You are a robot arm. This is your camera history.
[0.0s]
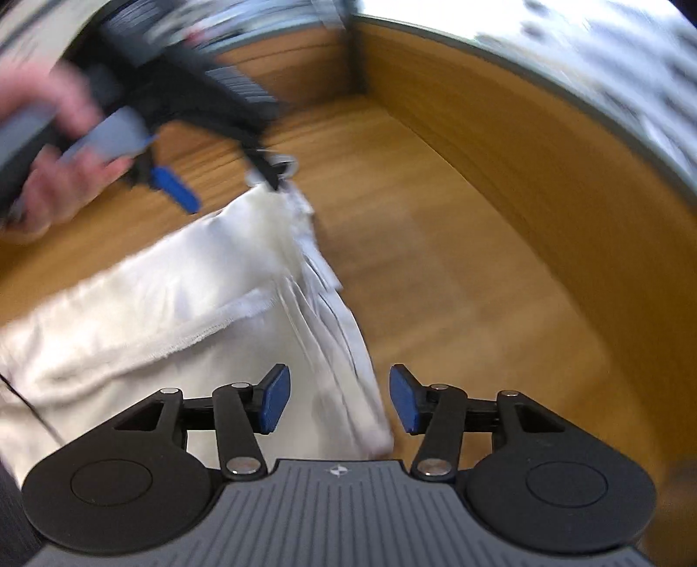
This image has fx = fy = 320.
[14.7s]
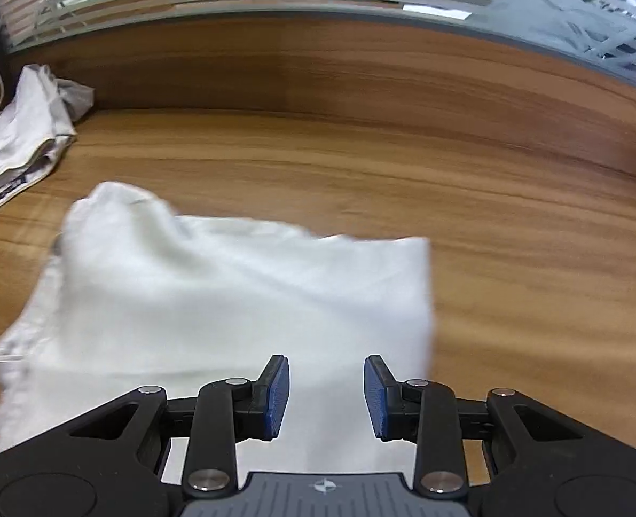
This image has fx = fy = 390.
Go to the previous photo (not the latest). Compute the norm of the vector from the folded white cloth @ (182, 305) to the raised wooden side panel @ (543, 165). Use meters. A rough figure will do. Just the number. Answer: 0.27
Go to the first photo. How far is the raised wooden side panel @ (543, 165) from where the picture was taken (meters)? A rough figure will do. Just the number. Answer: 0.17
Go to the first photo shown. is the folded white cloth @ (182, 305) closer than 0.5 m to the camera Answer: yes
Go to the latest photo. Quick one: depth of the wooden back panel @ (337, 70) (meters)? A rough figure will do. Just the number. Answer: 0.43
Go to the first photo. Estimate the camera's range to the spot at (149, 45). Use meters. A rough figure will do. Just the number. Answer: 0.11
